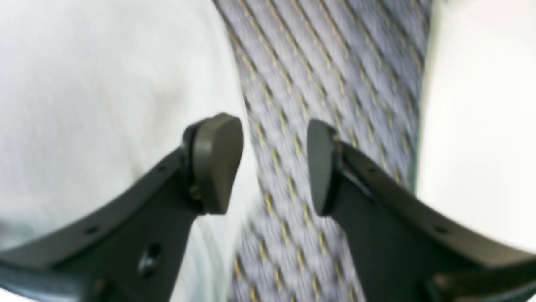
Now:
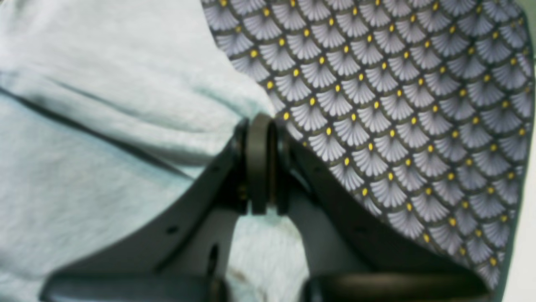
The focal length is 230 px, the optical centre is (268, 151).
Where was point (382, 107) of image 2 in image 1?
[299, 41]
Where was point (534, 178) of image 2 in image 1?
[437, 102]
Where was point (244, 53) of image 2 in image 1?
out of view
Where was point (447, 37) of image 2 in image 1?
out of view
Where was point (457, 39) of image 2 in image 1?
out of view
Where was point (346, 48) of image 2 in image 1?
out of view
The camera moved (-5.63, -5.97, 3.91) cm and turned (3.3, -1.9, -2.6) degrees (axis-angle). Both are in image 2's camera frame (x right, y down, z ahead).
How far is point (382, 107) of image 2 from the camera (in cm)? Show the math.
In image 1: (299, 41)
Lens distortion: small
Without the rotation = (299, 41) rotated by (-3.3, 1.9, 2.6) degrees = (310, 58)
Disparity in x = 310 - 382 = -72 px
Pixels from centre = 310 - 268 = 42 px
Depth = (focal length * move right - pixels from centre * move ahead) / disparity = (230 * (-5.63) - 42 * 3.91) / (-72) = (-1294.9 - 164.22) / (-72) = -1459.12 / (-72) = 20.3 cm
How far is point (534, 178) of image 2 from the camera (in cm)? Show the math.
In image 1: (437, 102)
Lens distortion: too large to triangulate
Depth: about 22.2 cm
